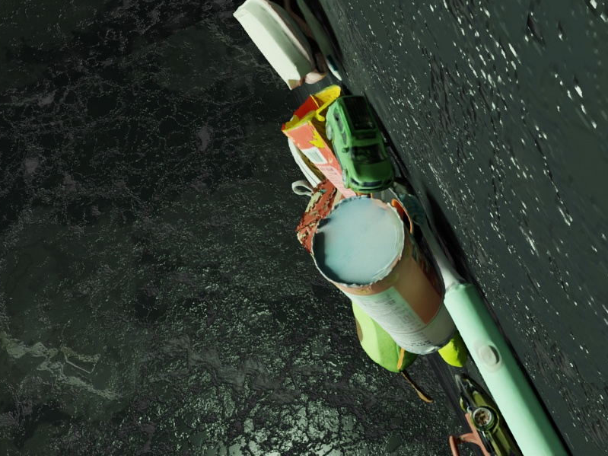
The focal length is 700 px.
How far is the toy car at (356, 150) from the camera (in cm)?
57.7
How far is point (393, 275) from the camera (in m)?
0.536
